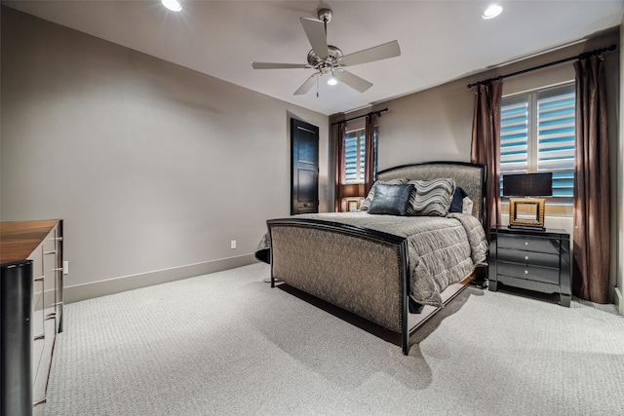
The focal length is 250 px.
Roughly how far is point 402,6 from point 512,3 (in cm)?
93

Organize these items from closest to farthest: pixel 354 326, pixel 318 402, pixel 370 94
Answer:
pixel 318 402, pixel 354 326, pixel 370 94

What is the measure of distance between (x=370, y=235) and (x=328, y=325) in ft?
2.85

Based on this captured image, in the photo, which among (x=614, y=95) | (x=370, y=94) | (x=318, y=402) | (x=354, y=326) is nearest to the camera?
(x=318, y=402)

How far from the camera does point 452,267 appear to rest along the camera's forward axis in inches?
87.6

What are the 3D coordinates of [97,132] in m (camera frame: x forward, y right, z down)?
(2.70, -2.30, -0.81)

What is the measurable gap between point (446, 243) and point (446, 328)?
0.71 metres

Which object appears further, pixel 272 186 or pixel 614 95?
pixel 272 186

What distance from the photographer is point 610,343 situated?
1.82 metres

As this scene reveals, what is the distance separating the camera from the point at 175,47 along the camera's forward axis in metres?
2.86

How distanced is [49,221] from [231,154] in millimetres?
2266

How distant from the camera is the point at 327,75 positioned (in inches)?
135

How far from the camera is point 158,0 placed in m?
2.17

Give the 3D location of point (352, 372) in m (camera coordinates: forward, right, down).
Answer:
(1.53, 0.25, 1.00)

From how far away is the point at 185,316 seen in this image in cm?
229

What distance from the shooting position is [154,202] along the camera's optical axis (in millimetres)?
3082

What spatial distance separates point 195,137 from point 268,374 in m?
3.02

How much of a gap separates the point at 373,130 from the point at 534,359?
3819mm

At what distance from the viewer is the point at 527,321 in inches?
84.6

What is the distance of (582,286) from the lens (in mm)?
2621

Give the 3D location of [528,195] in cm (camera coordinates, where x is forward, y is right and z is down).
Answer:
(267, 230, -13)

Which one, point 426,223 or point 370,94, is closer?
point 426,223

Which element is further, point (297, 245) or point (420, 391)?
point (297, 245)
